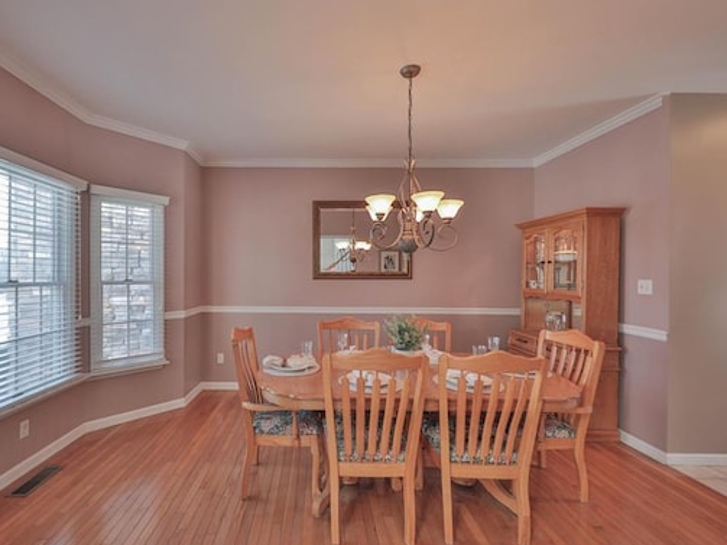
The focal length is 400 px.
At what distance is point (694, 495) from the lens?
9.04ft

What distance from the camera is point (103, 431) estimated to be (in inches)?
129

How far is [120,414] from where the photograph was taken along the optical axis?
3.48 metres

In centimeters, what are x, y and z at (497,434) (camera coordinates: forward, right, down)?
(209, 67, 82)

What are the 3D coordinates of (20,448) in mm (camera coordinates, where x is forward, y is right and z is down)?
(2499, -2344, 1202)

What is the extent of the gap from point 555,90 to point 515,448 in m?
2.49

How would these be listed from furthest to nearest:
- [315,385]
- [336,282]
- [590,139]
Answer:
1. [336,282]
2. [590,139]
3. [315,385]

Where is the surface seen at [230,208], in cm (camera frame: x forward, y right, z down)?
(458, -160, -76)

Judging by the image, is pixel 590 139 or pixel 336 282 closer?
pixel 590 139

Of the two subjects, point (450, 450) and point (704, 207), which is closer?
point (450, 450)

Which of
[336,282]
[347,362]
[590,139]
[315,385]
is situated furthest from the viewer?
[336,282]

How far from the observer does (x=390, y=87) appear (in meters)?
2.88

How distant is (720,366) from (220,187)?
4.84 m

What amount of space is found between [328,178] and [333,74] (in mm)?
2053

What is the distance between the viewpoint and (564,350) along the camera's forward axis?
2808mm

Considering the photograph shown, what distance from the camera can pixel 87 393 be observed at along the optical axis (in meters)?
3.25

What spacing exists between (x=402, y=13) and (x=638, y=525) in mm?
3067

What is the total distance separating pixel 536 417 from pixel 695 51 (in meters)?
2.40

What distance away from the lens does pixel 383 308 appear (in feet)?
15.5

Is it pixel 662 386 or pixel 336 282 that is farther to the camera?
pixel 336 282

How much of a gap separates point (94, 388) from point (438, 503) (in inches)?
117

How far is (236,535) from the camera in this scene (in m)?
2.08

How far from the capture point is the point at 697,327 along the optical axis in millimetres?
3185
